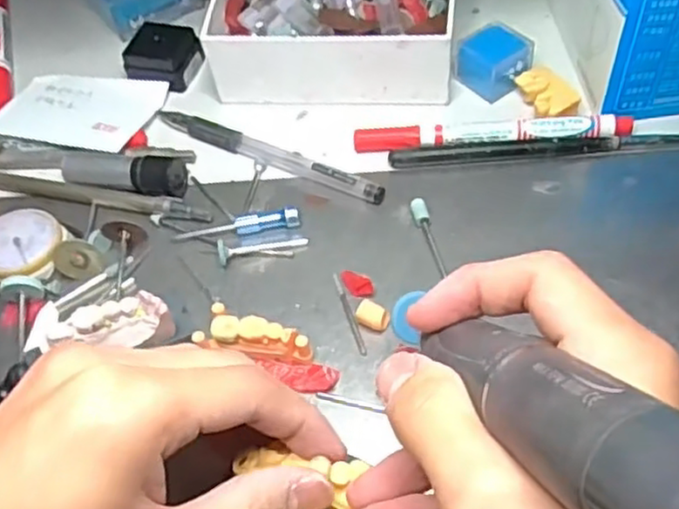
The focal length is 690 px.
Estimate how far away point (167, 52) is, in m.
0.375
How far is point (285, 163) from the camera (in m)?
0.341
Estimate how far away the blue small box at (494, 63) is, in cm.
36.3
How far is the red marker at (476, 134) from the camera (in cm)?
34.3
